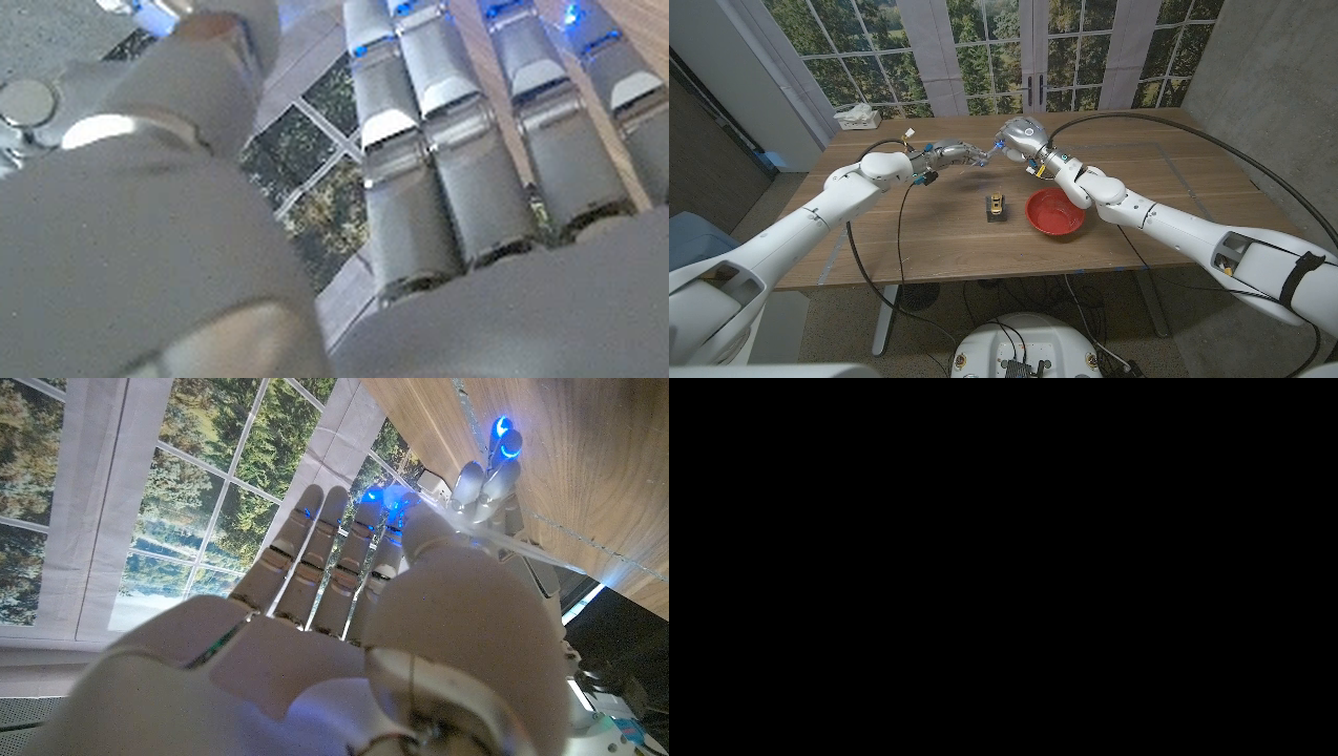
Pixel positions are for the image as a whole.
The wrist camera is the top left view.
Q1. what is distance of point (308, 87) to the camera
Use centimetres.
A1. Looks like 79.4 centimetres.

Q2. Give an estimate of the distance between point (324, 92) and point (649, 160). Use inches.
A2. Approximately 27.2 inches.

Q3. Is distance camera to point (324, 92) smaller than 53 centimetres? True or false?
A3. False

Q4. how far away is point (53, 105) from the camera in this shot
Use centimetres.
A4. That's 18.9 centimetres.

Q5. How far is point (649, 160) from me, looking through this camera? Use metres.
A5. Roughly 0.098 metres.

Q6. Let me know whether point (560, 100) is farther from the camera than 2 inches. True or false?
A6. True

